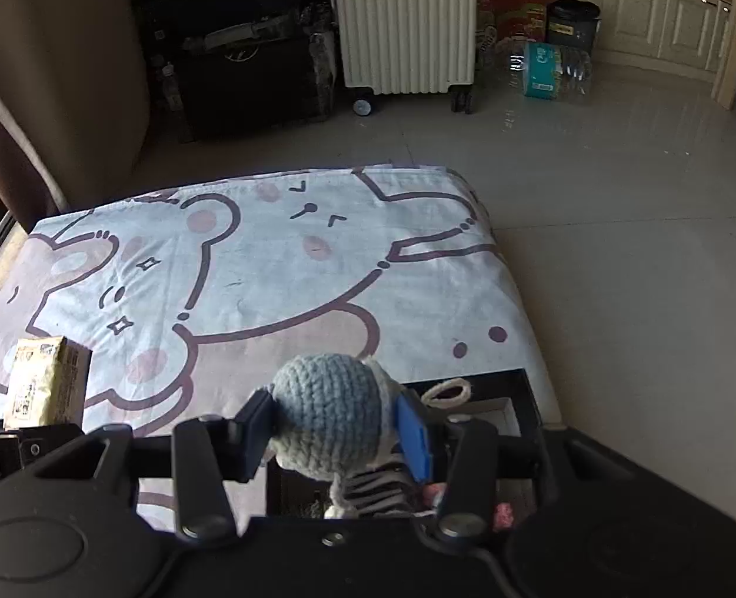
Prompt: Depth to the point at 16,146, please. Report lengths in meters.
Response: about 0.50 meters

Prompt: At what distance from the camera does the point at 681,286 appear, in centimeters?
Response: about 68 centimeters

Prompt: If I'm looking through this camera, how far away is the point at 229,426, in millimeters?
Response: about 100 millimeters

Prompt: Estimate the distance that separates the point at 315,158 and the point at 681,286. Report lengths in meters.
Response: about 0.83 meters

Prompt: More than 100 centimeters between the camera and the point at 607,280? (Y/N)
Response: N

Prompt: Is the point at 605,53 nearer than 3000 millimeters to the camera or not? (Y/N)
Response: Y

